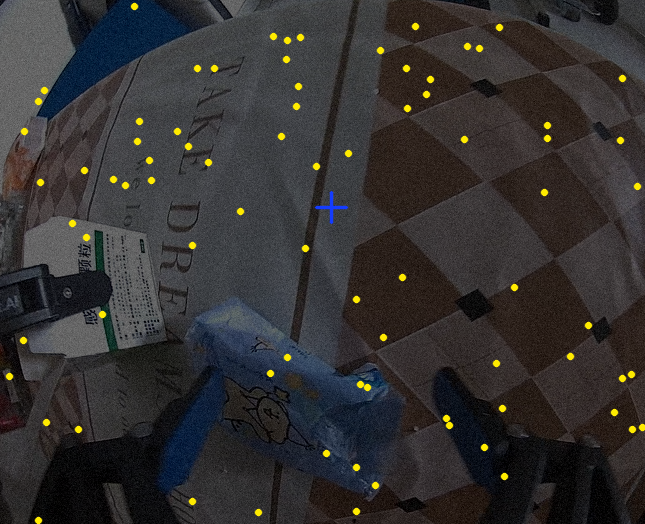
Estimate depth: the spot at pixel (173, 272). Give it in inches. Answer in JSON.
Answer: {"estimate_in": 7.1}
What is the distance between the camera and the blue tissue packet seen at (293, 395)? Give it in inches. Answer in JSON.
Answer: {"estimate_in": 4.5}
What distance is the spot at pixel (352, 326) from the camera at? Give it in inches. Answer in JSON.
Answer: {"estimate_in": 5.8}
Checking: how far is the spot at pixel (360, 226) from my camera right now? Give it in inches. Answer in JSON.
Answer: {"estimate_in": 5.8}
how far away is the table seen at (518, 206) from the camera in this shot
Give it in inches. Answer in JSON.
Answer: {"estimate_in": 4.9}
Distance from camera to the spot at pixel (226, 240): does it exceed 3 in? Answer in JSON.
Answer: {"estimate": true}
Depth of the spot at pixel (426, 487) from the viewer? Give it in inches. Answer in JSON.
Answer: {"estimate_in": 5.0}
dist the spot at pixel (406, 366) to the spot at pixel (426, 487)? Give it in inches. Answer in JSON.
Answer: {"estimate_in": 3.3}
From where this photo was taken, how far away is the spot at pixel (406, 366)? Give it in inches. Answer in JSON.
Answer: {"estimate_in": 5.4}
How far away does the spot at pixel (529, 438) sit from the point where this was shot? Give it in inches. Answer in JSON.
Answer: {"estimate_in": 2.3}
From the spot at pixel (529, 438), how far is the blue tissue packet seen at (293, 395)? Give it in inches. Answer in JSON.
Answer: {"estimate_in": 3.7}
